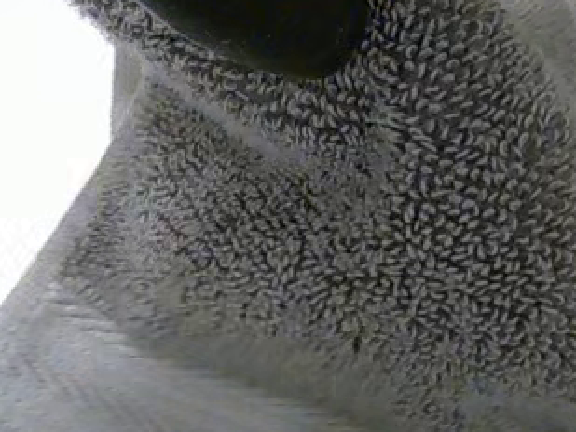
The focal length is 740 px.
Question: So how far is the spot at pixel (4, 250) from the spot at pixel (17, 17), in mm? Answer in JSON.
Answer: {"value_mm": 163}

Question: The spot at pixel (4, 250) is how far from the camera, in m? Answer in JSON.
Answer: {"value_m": 0.365}

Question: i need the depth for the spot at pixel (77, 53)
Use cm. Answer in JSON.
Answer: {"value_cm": 44.3}

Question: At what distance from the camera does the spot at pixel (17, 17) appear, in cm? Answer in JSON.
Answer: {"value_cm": 45.2}

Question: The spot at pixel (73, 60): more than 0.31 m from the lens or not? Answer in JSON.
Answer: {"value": true}

